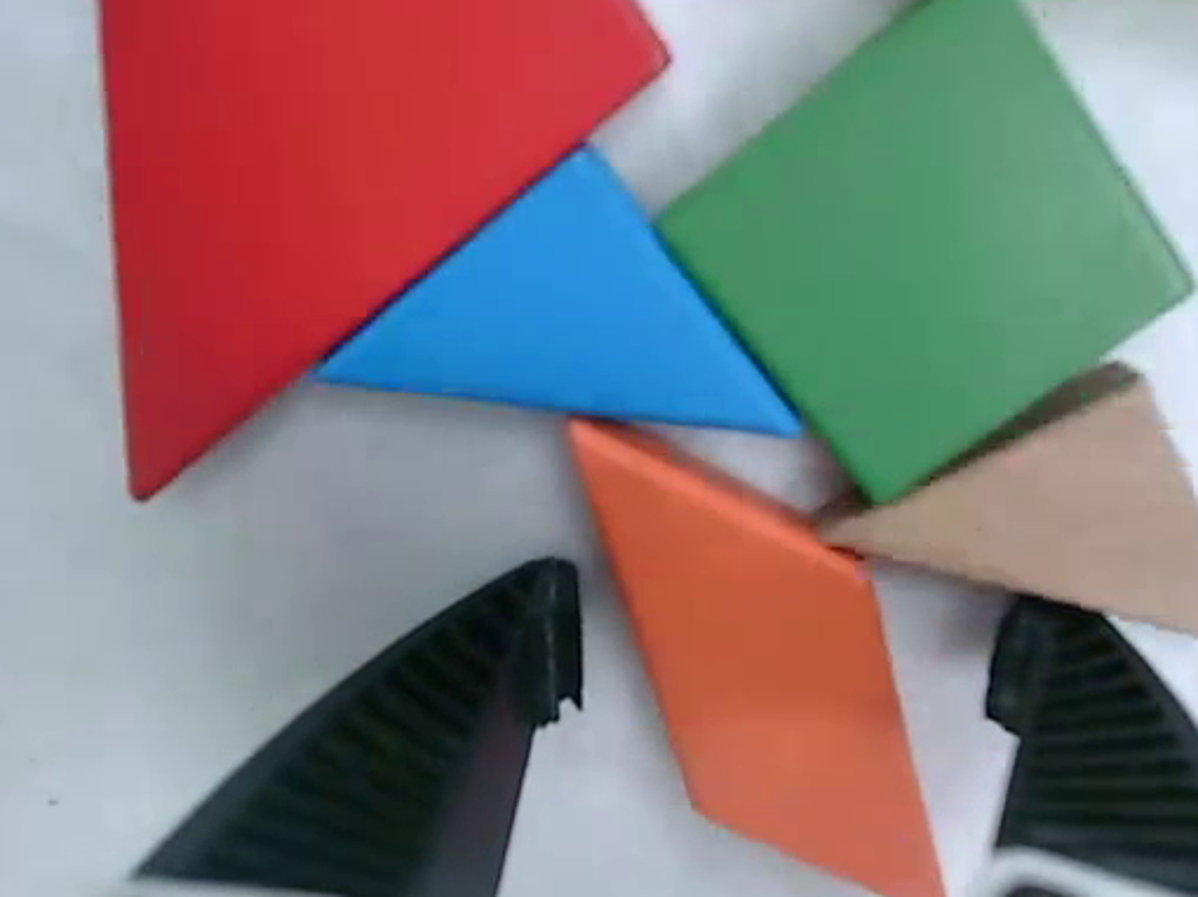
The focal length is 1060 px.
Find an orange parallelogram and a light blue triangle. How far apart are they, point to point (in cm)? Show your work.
Orange parallelogram: at (771, 677), depth ≈ 10.6 cm
Light blue triangle: at (564, 318), depth ≈ 9.0 cm
Gap in the image plane ≈ 3.9 cm
Depth gap = 10.6 − 9.0 = 1.6 cm
Distance = √(gap in the image plane² + depth gap²) = √(3.9² + 1.6²) = 4.2 cm
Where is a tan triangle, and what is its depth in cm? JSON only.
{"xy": [1081, 520], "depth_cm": 9.5}
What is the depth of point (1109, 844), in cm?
8.0
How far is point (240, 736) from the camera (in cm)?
11.9
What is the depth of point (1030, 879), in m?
0.075
